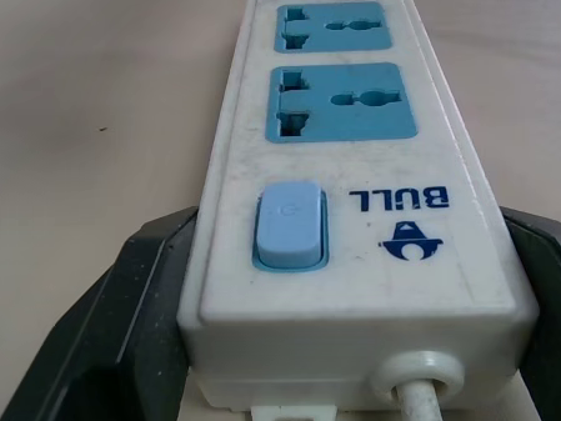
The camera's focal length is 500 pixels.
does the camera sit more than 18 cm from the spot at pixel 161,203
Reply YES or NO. NO
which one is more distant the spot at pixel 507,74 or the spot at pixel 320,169 the spot at pixel 507,74
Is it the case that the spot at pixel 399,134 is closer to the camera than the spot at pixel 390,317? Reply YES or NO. NO
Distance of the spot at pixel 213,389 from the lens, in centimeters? 9.1 cm
